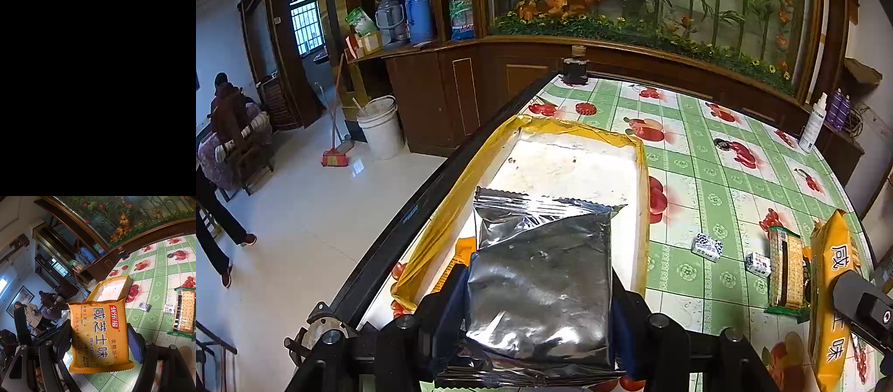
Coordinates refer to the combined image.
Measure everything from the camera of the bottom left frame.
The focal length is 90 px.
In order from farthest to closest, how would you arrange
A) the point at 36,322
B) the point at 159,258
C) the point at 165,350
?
1. the point at 36,322
2. the point at 159,258
3. the point at 165,350

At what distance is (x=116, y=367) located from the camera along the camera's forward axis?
0.07 metres

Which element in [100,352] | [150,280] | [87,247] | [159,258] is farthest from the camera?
[87,247]

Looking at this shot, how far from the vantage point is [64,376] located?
213mm

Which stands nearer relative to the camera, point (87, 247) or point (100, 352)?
point (100, 352)

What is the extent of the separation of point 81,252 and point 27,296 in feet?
13.01

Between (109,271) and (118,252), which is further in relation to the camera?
(109,271)

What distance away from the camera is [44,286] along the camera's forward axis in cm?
427.5

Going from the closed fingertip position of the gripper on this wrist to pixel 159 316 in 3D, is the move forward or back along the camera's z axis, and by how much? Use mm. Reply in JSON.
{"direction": "forward", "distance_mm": 60}

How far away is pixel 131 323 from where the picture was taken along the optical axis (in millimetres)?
236

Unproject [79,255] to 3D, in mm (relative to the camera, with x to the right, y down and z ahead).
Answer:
(-361, -773, 1730)

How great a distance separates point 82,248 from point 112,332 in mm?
1829

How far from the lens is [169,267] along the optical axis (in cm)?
25.6

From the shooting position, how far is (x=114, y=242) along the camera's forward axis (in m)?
1.31

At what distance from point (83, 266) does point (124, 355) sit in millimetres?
2037

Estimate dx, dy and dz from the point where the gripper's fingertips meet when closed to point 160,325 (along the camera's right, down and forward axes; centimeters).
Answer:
(14.2, 2.5, 4.2)

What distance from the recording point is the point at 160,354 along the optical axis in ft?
0.18

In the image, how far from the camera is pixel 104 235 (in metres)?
1.32

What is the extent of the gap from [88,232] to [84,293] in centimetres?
186.6

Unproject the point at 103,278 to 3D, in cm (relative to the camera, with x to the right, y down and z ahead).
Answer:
(10.6, -29.8, 183.3)

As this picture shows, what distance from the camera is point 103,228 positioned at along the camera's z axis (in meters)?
1.21

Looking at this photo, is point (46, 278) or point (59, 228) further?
point (46, 278)

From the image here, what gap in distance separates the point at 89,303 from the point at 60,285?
399.5 centimetres

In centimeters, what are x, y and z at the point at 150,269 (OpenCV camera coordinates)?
(22.0, -10.8, 33.5)

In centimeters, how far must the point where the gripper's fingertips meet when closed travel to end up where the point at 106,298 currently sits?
29.5

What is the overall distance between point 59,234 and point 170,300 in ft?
8.62

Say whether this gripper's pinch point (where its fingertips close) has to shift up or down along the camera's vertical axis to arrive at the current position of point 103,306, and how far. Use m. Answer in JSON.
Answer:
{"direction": "up", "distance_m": 0.031}
